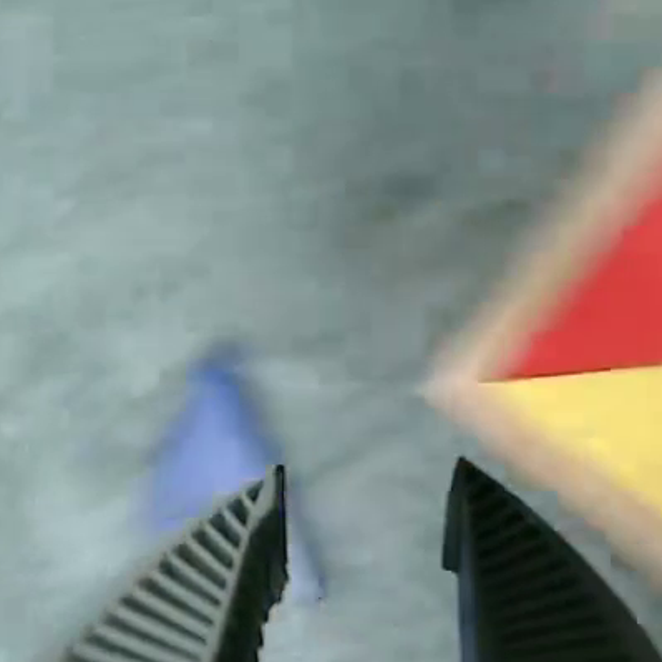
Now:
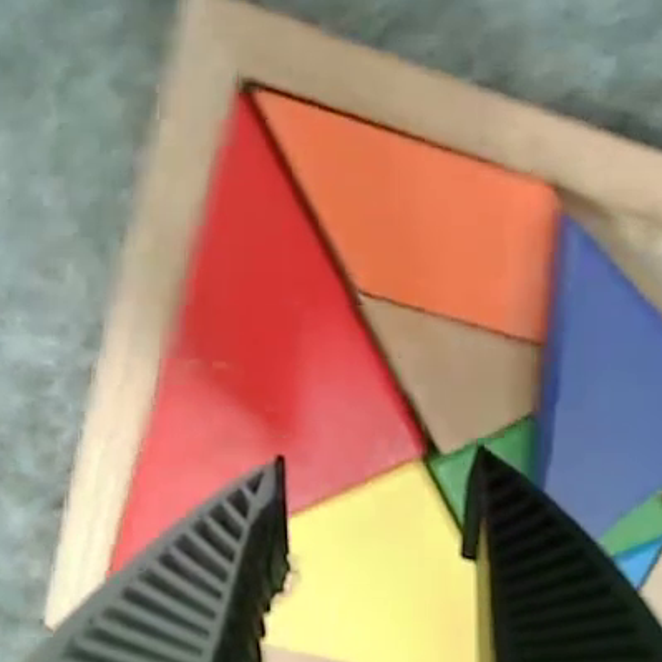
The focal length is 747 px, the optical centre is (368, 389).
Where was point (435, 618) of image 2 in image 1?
out of view
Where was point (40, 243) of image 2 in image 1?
[582, 72]
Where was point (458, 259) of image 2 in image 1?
out of view
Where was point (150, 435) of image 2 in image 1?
[608, 243]
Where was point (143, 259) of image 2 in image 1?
out of view
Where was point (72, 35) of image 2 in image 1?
out of view
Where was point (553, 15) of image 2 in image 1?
out of view
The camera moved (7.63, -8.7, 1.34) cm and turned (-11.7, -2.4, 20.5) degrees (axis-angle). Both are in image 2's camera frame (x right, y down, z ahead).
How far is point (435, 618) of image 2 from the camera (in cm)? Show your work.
In image 1: out of view, so can't triangulate
Depth by eye ≈ 15.0 cm
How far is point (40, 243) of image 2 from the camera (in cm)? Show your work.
In image 1: (582, 72)
Lens distortion: small
Corrected for the turn = (582, 72) rotated by (11.7, 2.4, -20.5) degrees = (473, -202)
Parallax in y = -202 - 243 = -445 px
Pixels from centre = -202 - 389 = -591 px
Depth = (focal length × move down - pixels from centre × move ahead) / parallax = (747 × (-8.7) - (-591) × 1.34) / (-445) = (-6498.9 - (-791.94)) / (-445) = -5706.96 / (-445) = 12.8 cm
